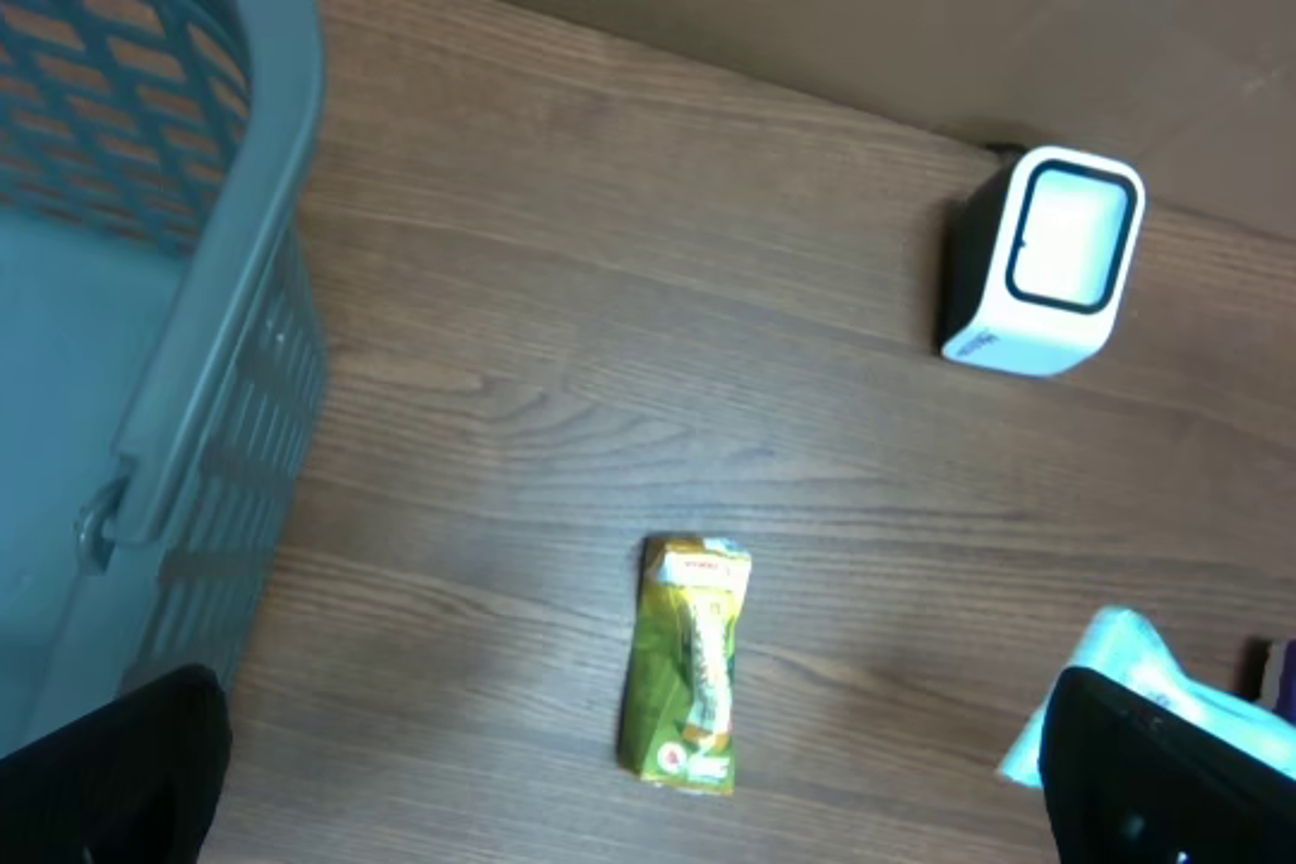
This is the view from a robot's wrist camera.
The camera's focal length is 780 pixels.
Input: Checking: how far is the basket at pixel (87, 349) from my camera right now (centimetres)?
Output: 42.8 cm.
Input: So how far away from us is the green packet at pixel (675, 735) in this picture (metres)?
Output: 0.415 m.
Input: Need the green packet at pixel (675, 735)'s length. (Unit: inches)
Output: 5.2 in.
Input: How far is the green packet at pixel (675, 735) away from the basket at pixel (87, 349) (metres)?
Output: 0.386 m.
